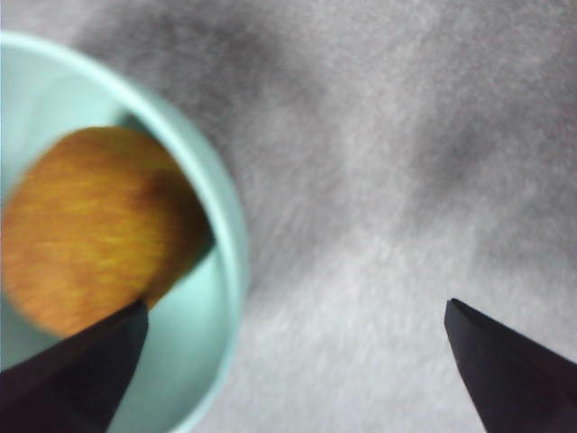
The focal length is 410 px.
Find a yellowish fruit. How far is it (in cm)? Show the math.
Location: (95, 225)
Opposite edges: (32, 164), (155, 303)
Span in the image = √((155 - 32)² + (303 - 164)²) = 186 px
Real span ≈ 5.2 cm
Distance from the camera = focal length · real span / span in the image = 410 · 5.2 / 186 = 11.5 cm
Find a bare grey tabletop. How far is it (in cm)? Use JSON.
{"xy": [389, 180], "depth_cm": 13.8}
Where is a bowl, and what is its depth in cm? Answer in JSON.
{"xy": [231, 262], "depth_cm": 9.5}
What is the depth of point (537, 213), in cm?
13.2
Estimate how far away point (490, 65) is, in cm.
12.4
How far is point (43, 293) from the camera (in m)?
0.113
